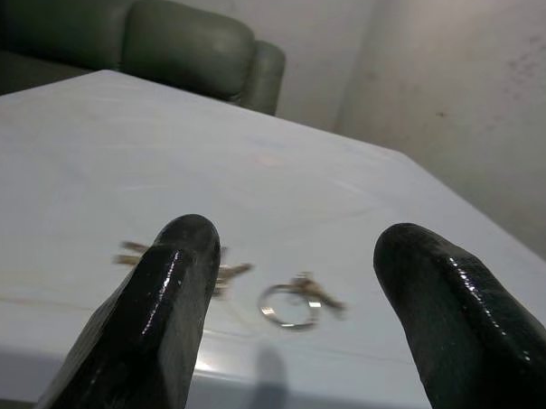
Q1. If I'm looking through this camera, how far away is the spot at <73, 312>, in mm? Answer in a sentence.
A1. Along the camera's viewing axis, the spot at <73, 312> is 201 millimetres out.

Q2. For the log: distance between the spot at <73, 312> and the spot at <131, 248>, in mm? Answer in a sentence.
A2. The 3D distance between the spot at <73, 312> and the spot at <131, 248> comes to 69 millimetres.

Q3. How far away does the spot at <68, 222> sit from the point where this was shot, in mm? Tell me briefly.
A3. The spot at <68, 222> sits 274 millimetres from the camera.

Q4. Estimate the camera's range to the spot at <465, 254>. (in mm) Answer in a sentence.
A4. The spot at <465, 254> appears at a camera distance of 78 millimetres.

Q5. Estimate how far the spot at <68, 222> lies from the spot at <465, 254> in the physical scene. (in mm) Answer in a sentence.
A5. The spot at <68, 222> lies at a distance from the spot at <465, 254> of about 276 millimetres.

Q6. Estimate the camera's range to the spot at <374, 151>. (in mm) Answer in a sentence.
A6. From where the picture was taken, the spot at <374, 151> is about 811 millimetres away.

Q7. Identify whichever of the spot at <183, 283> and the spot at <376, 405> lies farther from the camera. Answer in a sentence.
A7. Of the spot at <183, 283> and the spot at <376, 405>, the more remote from the camera is the spot at <376, 405>.

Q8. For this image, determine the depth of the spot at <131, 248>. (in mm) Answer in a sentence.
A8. The estimated depth of the spot at <131, 248> from the camera is 264 millimetres.

